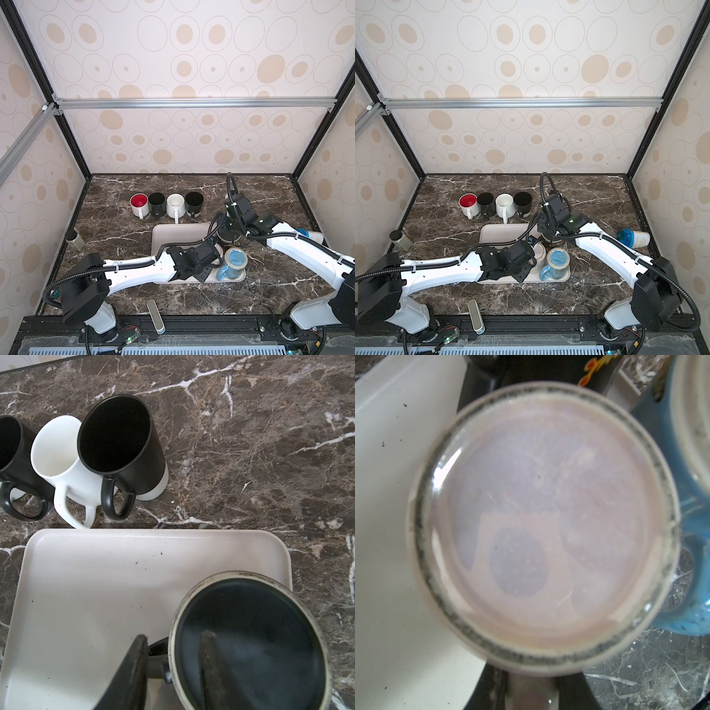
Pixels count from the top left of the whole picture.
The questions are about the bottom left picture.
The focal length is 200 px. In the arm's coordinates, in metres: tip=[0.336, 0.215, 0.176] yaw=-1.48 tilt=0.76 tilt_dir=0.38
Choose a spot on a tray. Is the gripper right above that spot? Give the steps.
Tray: pixel (105, 570)
Spot straight below the gripper: (190, 624)
Gap right in the picture ~ -0.143 m
Gap up in the picture ~ 0.045 m
Picture right, in the arm's axes = (cos(yaw), sin(yaw)) = (cos(-1.48), sin(-1.48)) = (0.091, -0.996)
Picture up, in the arm's axes = (-sin(yaw), cos(yaw)) = (0.996, 0.091)
Move = gap right * picture right + gap up * picture up = -0.143 * (0.091, -0.996) + 0.045 * (0.996, 0.091) = (0.032, 0.147) m
New position = tip + move = (0.336, 0.215) + (0.032, 0.147) = (0.368, 0.362) m
Distance to move = sqrt(0.032**2 + 0.147**2) = 0.150 m
Lined up (within 0.02 m)? 0.150 >= 0.02, so no
